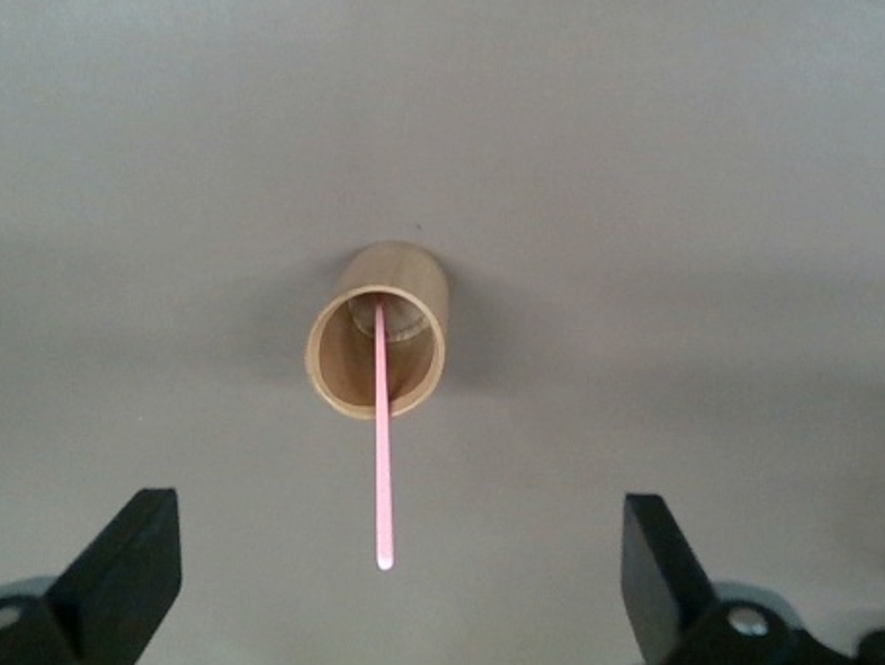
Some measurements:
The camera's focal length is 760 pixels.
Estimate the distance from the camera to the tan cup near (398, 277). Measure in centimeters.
Depth: 45.0 centimeters.
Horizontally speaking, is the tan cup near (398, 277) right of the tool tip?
no
